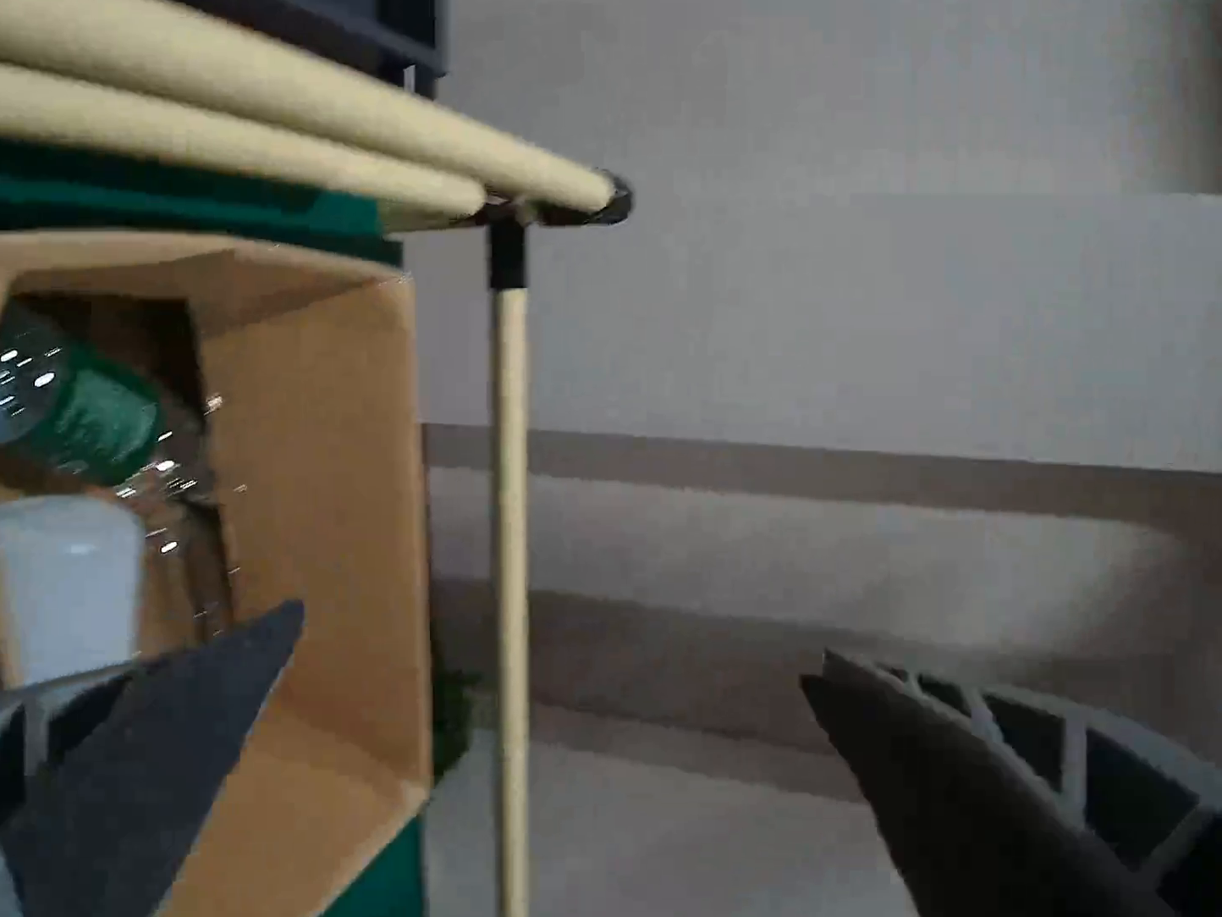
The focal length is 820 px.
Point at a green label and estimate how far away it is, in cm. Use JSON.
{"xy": [102, 426], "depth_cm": 36.5}
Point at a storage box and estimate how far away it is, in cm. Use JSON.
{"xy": [298, 339], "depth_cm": 43.2}
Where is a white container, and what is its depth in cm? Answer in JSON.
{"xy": [72, 555], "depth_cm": 34.3}
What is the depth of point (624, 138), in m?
1.930
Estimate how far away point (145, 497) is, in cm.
42.8
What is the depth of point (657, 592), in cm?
214.0
